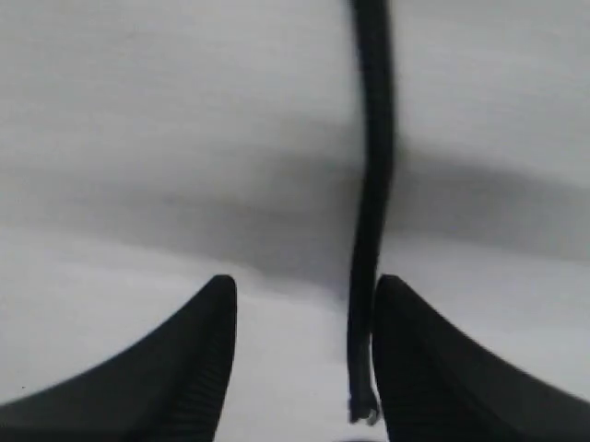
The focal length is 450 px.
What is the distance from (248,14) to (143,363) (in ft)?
0.217

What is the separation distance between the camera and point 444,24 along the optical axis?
8.6 cm

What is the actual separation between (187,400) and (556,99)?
0.089m

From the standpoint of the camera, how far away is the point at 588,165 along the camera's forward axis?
100 mm

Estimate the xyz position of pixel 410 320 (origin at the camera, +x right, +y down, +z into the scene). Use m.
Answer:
(0.024, 0.024, 0.092)

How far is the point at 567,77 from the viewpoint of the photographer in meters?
0.090

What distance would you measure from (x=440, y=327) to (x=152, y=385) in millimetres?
55

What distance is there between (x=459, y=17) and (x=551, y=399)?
66mm

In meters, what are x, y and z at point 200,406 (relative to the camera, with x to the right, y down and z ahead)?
(-0.017, 0.037, 0.082)

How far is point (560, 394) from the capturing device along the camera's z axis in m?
0.067

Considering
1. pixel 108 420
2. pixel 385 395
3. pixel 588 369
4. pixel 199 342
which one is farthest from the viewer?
pixel 588 369

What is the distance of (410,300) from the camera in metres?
0.101

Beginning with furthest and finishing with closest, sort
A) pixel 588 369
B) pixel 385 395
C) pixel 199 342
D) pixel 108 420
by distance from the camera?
pixel 588 369 > pixel 385 395 > pixel 199 342 > pixel 108 420

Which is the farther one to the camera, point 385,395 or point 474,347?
point 385,395

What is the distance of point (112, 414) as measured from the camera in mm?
56

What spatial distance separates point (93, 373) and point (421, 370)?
0.054 m

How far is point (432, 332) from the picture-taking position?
87 mm

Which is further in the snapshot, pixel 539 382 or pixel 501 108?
pixel 501 108

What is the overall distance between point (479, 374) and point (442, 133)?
0.162 ft

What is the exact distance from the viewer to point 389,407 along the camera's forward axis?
10.3cm

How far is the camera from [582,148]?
0.097 meters

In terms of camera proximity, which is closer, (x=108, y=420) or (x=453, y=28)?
(x=108, y=420)

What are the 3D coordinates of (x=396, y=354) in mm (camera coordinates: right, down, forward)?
(22, 32, 96)
